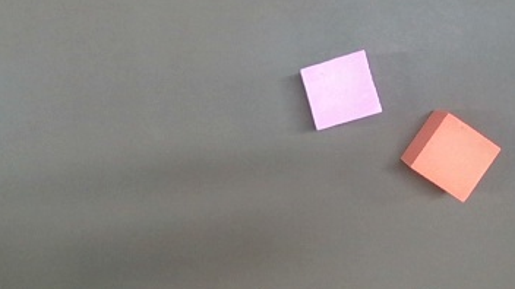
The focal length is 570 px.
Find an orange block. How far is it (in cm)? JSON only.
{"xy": [449, 153], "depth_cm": 52.2}
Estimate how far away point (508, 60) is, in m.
0.575
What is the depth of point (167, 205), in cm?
59.5
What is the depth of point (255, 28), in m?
0.587
